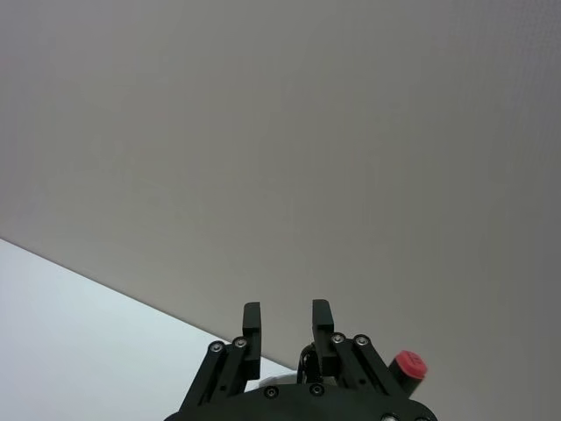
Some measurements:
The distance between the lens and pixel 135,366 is 34.9 centimetres.
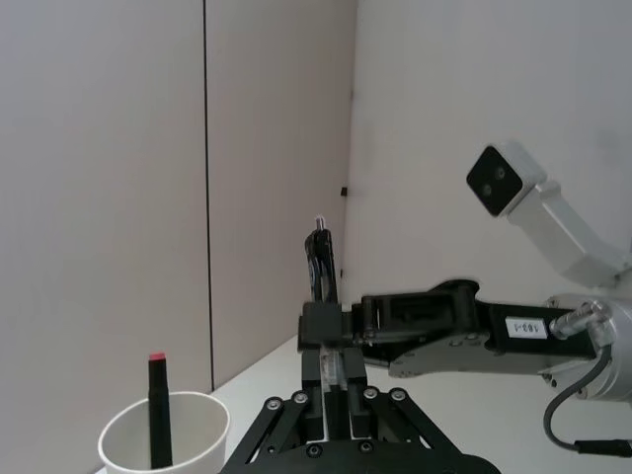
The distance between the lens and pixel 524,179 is 26.0 centimetres.
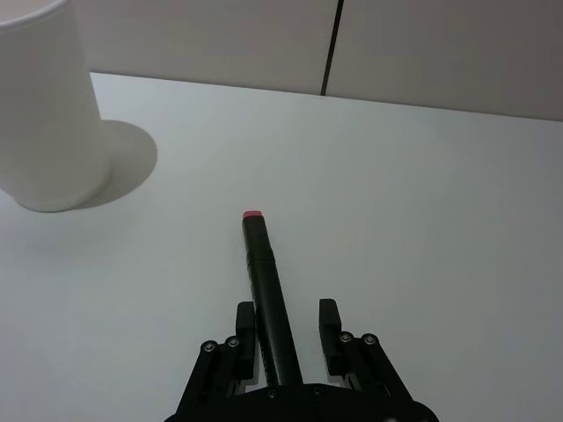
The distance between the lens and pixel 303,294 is 20.1 centimetres.
